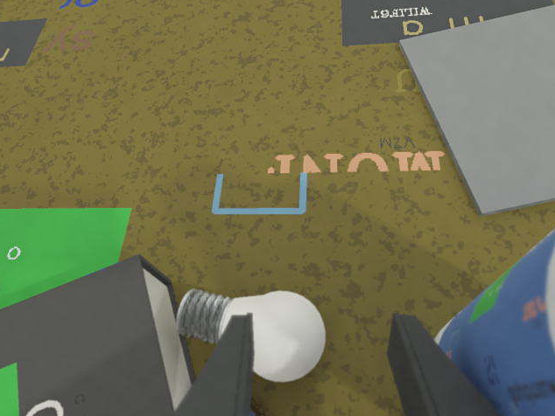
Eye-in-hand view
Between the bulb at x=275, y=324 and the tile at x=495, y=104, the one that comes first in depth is the bulb.
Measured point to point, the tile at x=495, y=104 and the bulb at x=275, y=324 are 5.6 inches apart.
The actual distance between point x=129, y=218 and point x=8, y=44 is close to 6.6 inches.
